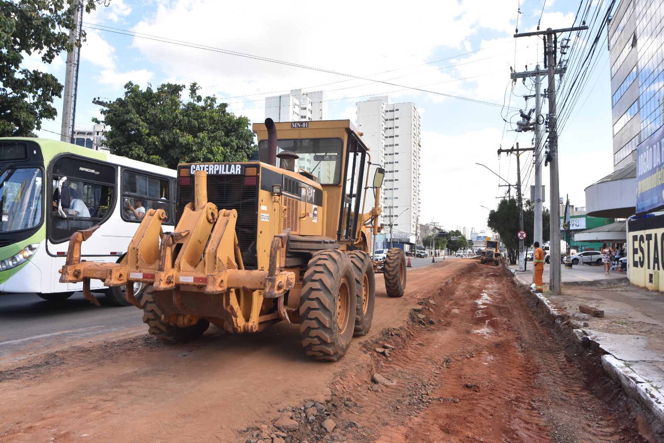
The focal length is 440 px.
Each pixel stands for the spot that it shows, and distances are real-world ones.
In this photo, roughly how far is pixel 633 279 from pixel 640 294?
156 inches

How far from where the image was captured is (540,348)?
7707mm

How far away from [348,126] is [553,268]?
32.5 ft

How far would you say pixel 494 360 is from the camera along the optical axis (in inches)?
260

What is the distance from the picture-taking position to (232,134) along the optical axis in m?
19.8

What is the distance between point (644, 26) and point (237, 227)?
43.3m

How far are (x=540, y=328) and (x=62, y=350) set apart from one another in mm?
9168

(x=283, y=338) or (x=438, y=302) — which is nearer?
(x=283, y=338)

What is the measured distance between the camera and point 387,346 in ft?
21.7

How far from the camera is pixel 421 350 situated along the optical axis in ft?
23.0

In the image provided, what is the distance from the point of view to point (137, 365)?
5.21 m

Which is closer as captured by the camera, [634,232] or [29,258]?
[29,258]

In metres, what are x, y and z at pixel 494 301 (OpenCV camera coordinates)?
(5.32, 2.61, 14.43)

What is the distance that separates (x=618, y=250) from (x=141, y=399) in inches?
1286

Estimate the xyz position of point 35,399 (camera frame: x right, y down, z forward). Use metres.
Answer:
(-2.74, 1.64, 4.07)

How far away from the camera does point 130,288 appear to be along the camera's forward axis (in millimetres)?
5203

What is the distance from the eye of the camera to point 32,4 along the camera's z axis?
1236cm

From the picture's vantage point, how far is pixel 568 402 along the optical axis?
5027 mm

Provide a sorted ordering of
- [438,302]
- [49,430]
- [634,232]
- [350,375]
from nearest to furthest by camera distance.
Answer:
[49,430] < [350,375] < [438,302] < [634,232]

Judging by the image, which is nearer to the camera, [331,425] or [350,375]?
[331,425]

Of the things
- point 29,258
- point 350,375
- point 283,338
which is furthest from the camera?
point 29,258

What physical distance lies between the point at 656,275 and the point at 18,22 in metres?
20.6

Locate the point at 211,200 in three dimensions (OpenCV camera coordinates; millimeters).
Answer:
(-1573, -280, 5773)
